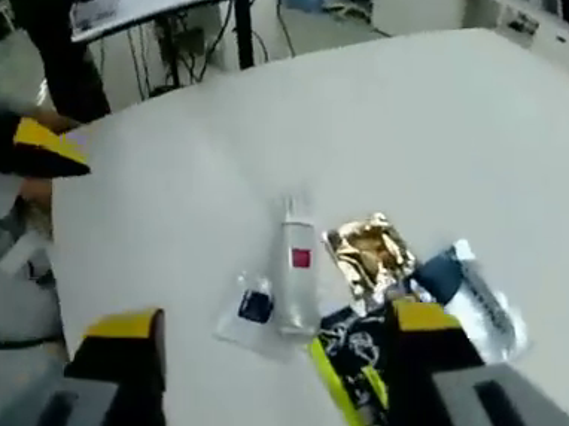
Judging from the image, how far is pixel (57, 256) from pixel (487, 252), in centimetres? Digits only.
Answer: 39.2
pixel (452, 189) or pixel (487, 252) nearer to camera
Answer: pixel (487, 252)
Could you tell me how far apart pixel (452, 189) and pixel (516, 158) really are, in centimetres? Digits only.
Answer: 13.9
